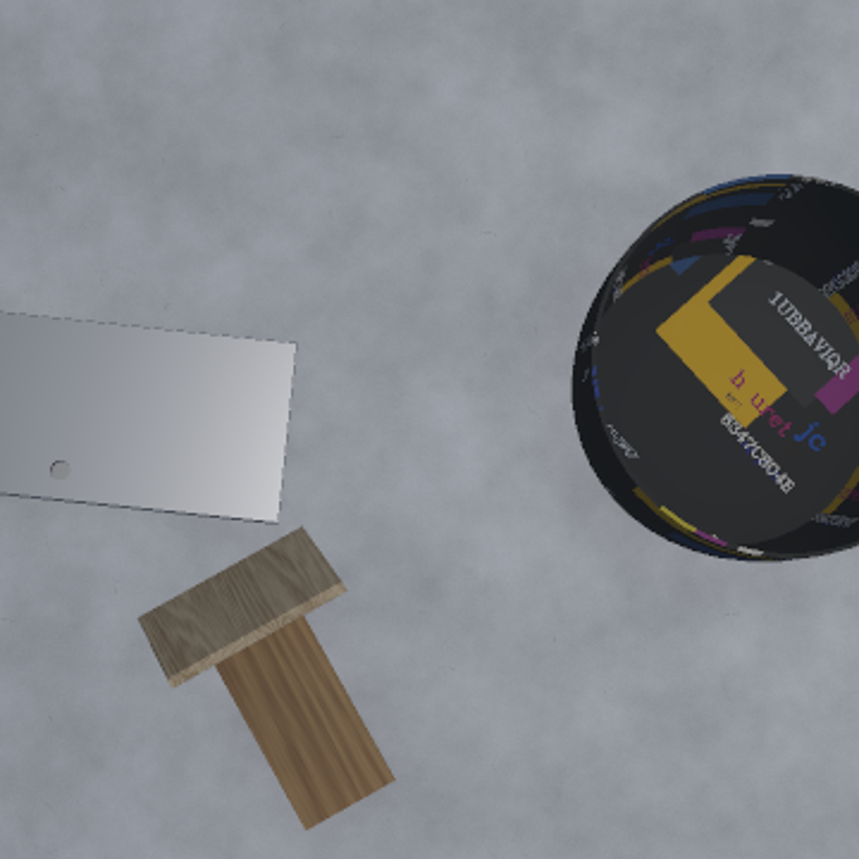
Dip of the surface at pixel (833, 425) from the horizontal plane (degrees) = 0
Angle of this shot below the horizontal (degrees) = 82
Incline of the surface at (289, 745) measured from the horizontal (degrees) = 0
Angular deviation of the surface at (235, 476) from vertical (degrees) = 90
